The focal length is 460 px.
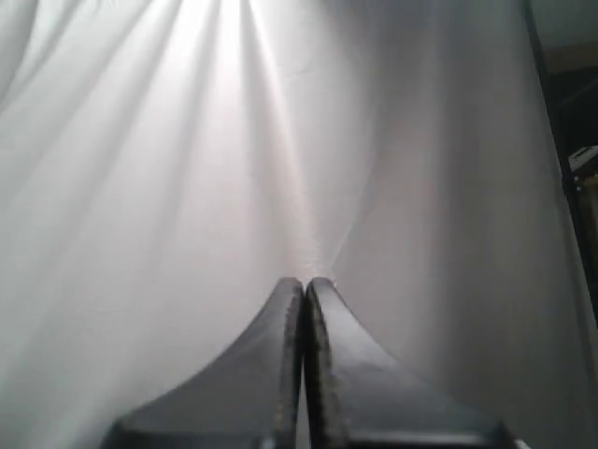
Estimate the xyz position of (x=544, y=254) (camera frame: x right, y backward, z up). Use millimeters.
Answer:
(412, -779, -81)

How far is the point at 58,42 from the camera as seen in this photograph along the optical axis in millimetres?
511

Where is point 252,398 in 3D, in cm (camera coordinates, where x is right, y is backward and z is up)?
(-0.6, -6.2, -2.6)

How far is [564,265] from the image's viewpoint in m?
0.81

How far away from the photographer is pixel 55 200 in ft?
1.64

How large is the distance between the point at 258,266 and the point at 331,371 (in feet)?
1.64

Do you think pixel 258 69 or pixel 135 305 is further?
pixel 258 69

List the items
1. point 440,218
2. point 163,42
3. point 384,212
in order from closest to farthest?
1. point 163,42
2. point 384,212
3. point 440,218

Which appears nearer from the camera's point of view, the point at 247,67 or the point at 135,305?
the point at 135,305

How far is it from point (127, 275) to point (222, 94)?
24.1 cm

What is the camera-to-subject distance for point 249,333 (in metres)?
0.09

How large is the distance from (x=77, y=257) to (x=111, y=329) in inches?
3.42

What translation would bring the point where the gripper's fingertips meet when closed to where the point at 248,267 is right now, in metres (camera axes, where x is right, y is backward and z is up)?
(-0.063, -0.443, -0.041)

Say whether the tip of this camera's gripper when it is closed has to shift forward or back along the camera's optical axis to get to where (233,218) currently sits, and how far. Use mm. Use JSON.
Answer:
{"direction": "forward", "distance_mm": 441}

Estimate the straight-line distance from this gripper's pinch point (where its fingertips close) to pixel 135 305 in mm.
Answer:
444

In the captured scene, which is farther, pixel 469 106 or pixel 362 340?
pixel 469 106

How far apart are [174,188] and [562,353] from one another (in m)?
0.76

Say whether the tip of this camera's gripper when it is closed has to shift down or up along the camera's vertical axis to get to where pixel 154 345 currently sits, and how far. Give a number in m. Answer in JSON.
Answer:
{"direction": "down", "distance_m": 0.123}

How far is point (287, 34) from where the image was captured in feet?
1.93

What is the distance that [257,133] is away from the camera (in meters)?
0.58

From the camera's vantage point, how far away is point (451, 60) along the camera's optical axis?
703mm

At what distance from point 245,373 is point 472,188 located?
699mm

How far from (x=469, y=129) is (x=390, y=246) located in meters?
0.23

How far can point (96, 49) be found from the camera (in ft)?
1.73

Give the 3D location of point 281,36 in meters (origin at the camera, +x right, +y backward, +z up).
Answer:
(-0.021, -0.586, 0.214)

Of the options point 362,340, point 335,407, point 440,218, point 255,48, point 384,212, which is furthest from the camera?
point 440,218

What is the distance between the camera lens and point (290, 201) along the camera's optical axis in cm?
58.0
